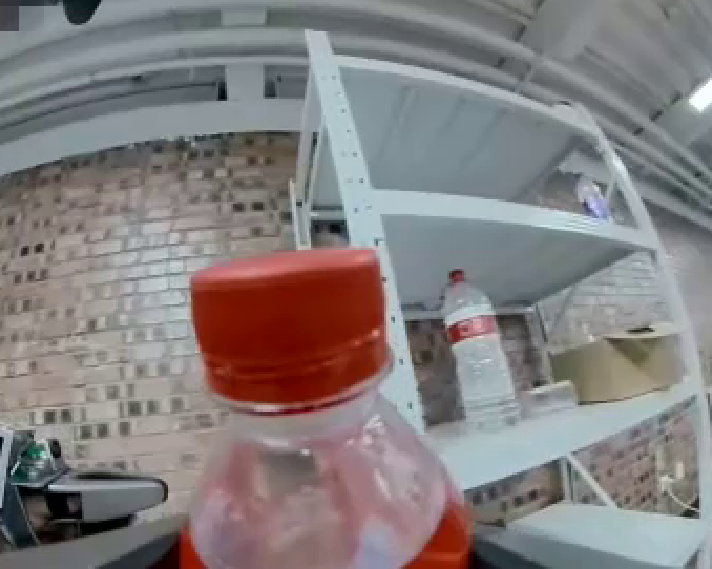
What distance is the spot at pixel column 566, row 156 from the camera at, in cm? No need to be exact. About 107 centimeters.
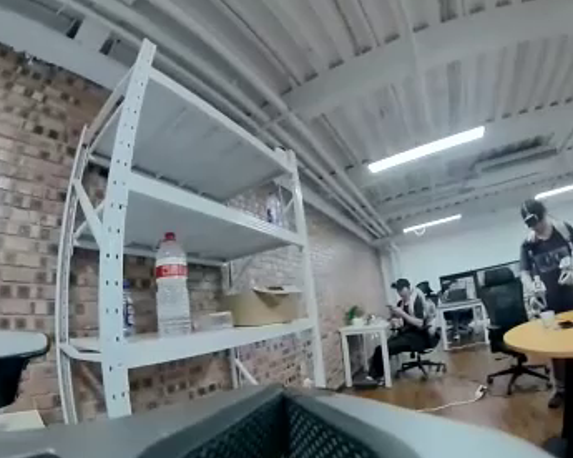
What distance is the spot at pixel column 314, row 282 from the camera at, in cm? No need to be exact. About 274 centimeters.
